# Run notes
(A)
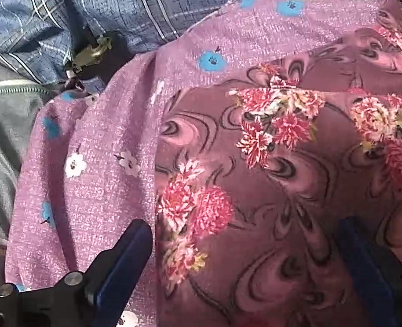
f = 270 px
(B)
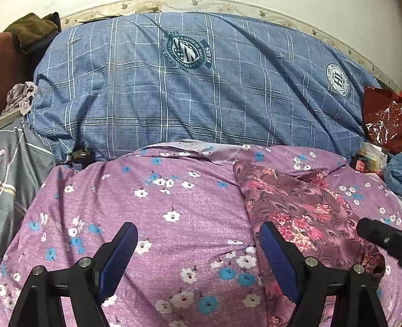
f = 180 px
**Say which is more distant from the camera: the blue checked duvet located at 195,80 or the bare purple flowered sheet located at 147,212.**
blue checked duvet

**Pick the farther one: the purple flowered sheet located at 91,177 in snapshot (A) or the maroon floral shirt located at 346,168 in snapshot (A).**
purple flowered sheet

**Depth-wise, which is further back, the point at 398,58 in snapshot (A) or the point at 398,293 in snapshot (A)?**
point at 398,58 in snapshot (A)

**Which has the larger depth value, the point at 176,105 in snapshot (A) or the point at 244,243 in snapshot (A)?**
point at 176,105 in snapshot (A)

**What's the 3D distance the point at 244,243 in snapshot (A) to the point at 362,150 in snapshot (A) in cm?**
6.8

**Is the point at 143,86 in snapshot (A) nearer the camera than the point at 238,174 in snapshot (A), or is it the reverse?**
point at 238,174 in snapshot (A)

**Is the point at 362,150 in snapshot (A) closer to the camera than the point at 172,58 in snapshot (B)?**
Yes.

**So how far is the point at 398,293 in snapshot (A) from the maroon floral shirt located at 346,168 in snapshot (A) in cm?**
6.4

